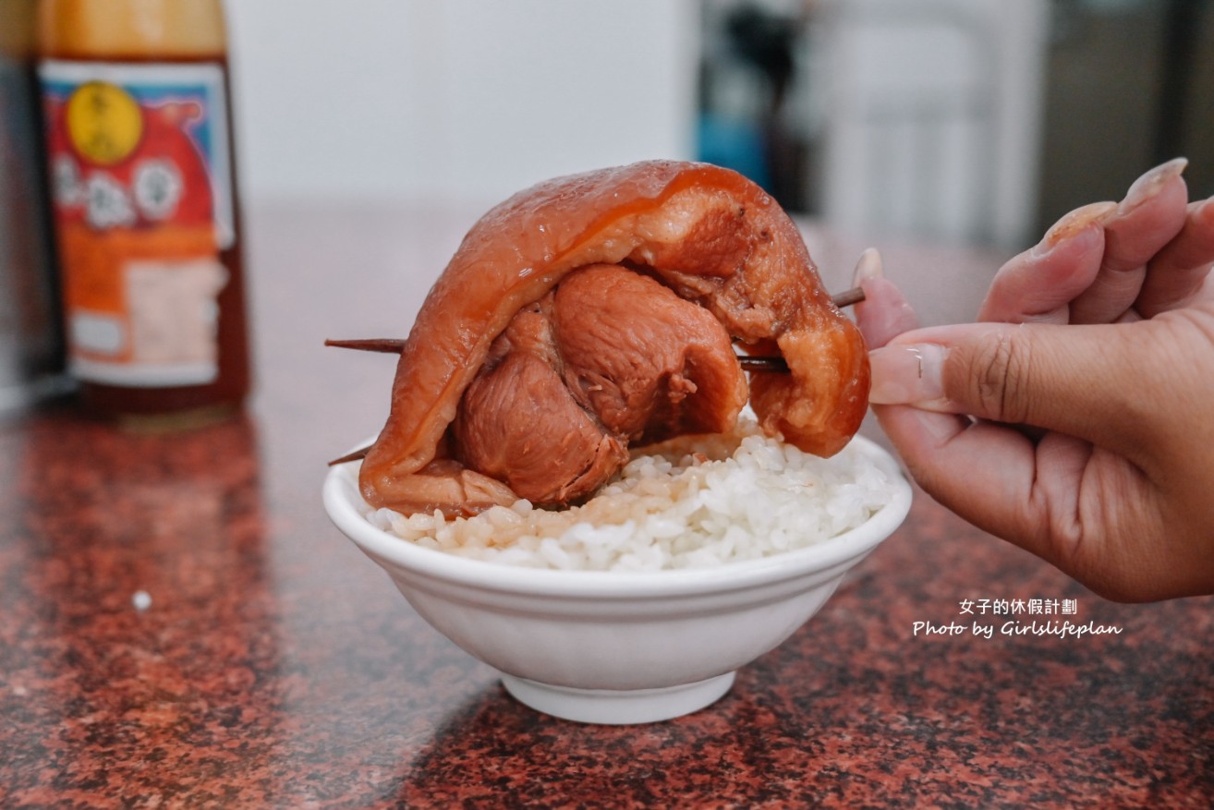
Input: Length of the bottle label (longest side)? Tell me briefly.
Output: I'd put the bottle label at 10.0 centimeters.
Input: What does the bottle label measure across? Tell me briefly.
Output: I'd estimate 5.4 centimeters.
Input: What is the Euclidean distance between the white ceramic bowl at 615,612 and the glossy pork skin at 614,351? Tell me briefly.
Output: They're about 5.1 centimeters apart.
